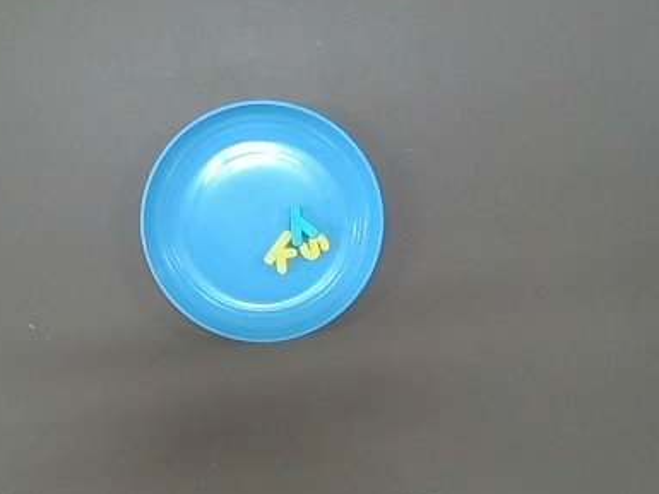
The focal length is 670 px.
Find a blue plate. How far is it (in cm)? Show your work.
Position in the image: (261, 202)
Opposite edges: (141, 221), (382, 221)
Apparent span = 382 - 141 = 241 px
Real span ≈ 19.7 cm
Depth = focal length · real span / apparent span = 670 · 19.7 / 241 = 54.8 cm
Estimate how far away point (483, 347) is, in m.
0.580
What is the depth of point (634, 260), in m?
0.570
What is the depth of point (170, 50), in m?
0.546
